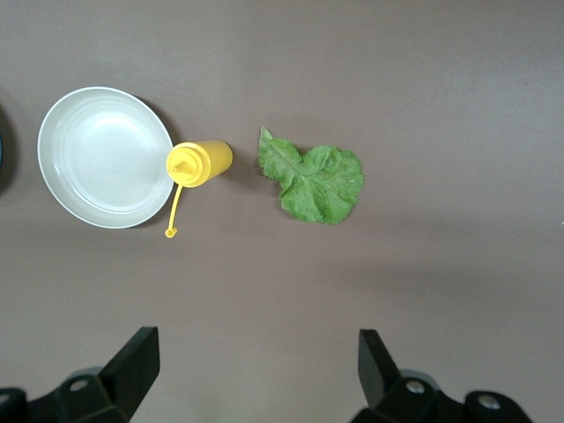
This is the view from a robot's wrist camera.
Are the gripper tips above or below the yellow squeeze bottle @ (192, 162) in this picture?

below

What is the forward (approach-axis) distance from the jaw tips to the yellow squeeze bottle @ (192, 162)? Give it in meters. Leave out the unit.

0.194

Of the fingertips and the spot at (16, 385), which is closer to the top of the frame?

the fingertips

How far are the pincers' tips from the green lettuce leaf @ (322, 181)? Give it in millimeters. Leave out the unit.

343

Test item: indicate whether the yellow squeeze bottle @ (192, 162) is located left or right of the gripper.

left

